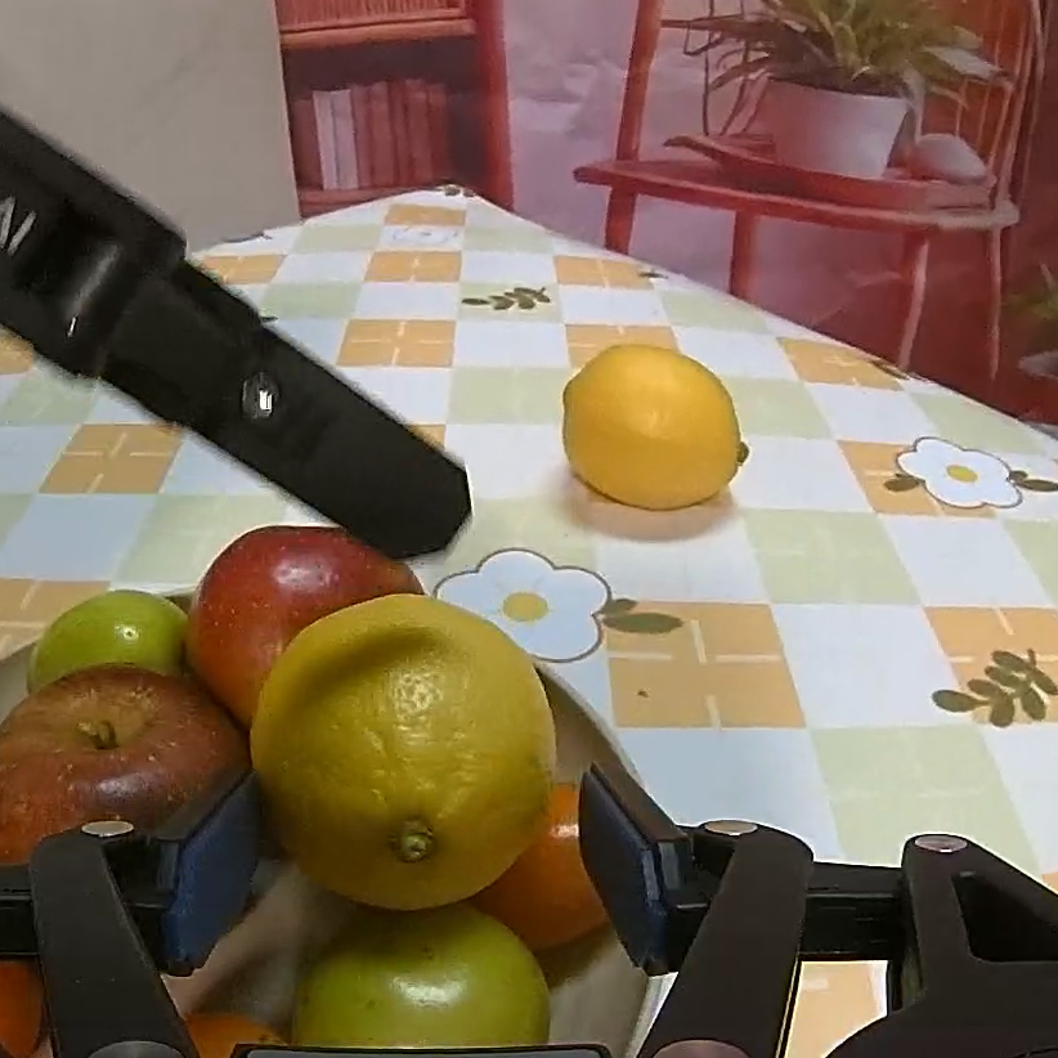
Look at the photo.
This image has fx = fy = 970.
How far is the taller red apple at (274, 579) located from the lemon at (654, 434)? 158 millimetres
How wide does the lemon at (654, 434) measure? 61 millimetres
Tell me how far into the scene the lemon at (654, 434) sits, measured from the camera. 315 millimetres
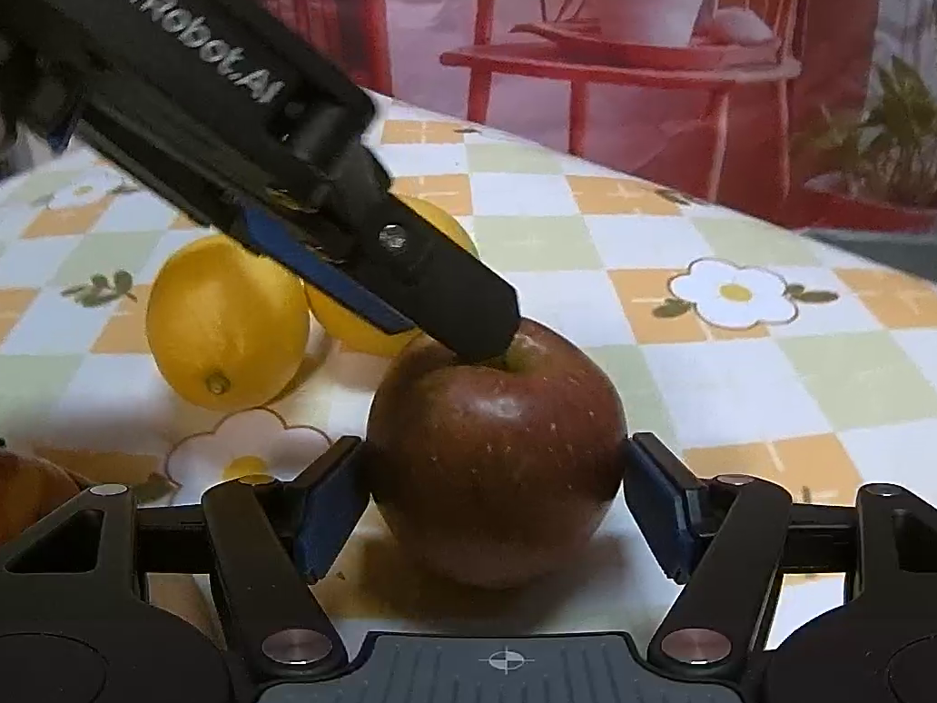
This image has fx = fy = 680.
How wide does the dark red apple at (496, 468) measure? 53 millimetres
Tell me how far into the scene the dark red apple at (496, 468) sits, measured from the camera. 122 millimetres
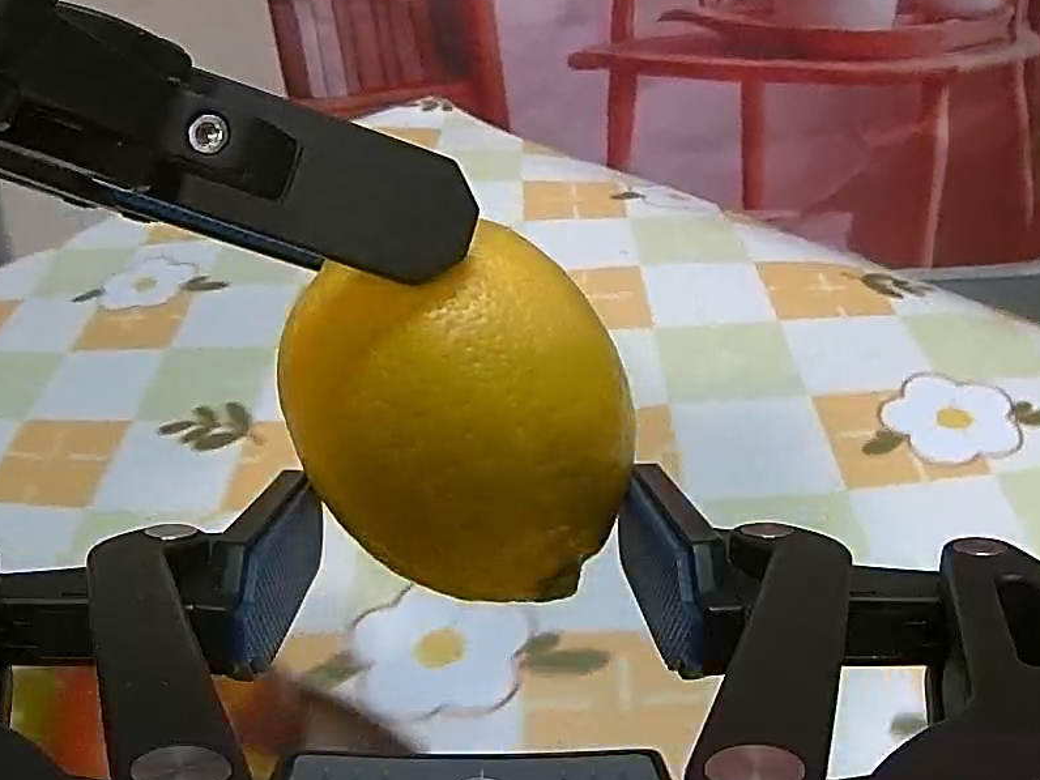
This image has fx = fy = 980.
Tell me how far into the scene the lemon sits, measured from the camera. 120 millimetres
